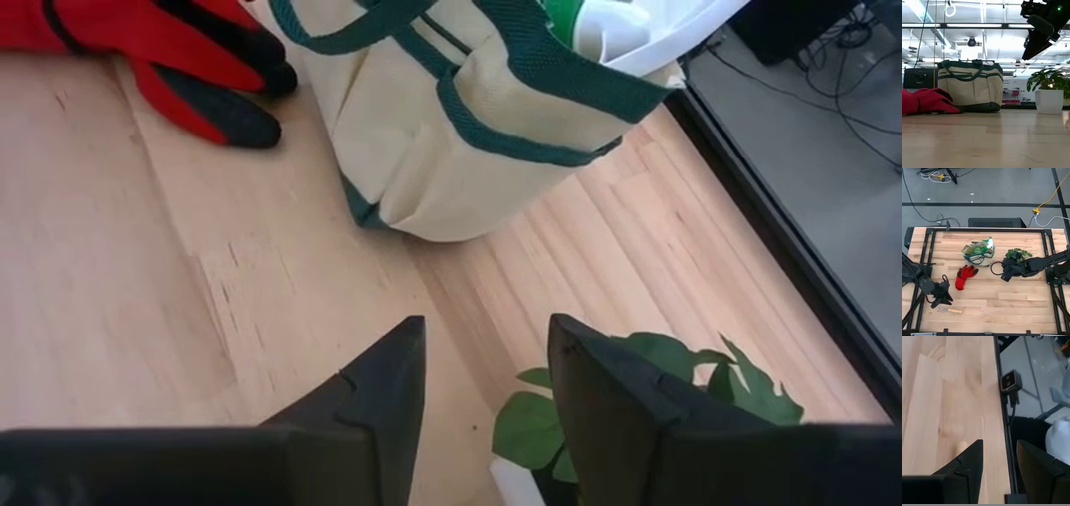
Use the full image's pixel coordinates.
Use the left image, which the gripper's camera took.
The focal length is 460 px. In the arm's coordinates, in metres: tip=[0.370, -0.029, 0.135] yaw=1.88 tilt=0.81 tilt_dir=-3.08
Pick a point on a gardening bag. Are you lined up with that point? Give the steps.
Gardening bag: pixel (465, 120)
Where the gripper would land, going straight down: (397, 401)
Gap right in the image ≈ 0.007 m
Gap up in the image ≈ 0.097 m
Image right, in the arm's axes = (cos(yaw), sin(yaw)) = (cos(1.88), sin(1.88)) = (-0.304, 0.953)
Image up, in the arm's axes = (-sin(yaw), cos(yaw)) = (-0.953, -0.304)
Move = gap right × image right + gap up × image up = 0.007 × (-0.304, 0.953) + 0.097 × (-0.953, -0.304) = (-0.095, -0.023) m
Goal = tip + move = (0.370, -0.029) + (-0.095, -0.023) = (0.275, -0.052) m
Distance to move = √((-0.095)² + (-0.023)²) = 0.098 m
Lined up (within 0.02 m)? 0.098 ≥ 0.02, so no
